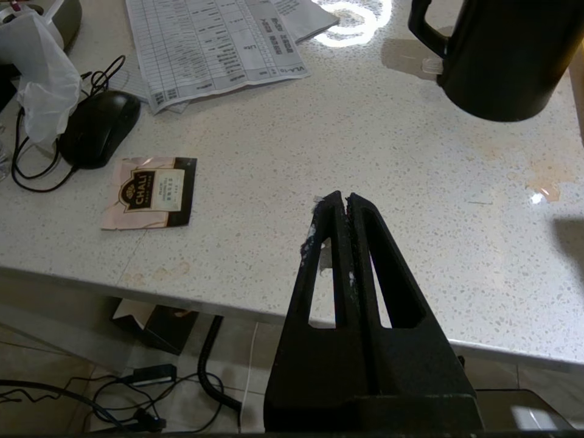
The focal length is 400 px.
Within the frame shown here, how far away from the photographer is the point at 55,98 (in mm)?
437

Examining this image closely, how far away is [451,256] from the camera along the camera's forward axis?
1.215 feet

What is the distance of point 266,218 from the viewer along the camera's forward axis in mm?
402

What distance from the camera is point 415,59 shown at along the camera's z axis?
52.1 centimetres

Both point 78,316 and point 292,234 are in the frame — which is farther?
point 78,316

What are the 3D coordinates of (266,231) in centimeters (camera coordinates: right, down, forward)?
(-2.6, 1.2, 39.4)

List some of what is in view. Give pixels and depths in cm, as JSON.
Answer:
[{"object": "black mouse", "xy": [98, 128], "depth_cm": 43.8}, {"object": "tea sachet", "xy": [151, 192], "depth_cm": 41.6}]

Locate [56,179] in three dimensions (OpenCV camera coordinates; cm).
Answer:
(-26.1, -4.3, 44.3)

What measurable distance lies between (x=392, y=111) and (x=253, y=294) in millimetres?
277

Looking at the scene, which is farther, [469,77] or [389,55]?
[389,55]

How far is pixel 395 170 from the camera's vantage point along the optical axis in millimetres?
427

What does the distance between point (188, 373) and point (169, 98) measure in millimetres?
945

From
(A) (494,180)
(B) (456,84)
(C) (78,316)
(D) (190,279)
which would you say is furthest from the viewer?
(C) (78,316)

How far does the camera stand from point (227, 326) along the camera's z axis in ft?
4.088

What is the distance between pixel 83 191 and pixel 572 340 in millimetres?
495

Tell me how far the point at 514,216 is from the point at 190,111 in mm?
386

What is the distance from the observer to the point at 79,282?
15.41 inches

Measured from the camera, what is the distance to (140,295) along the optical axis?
1.262ft
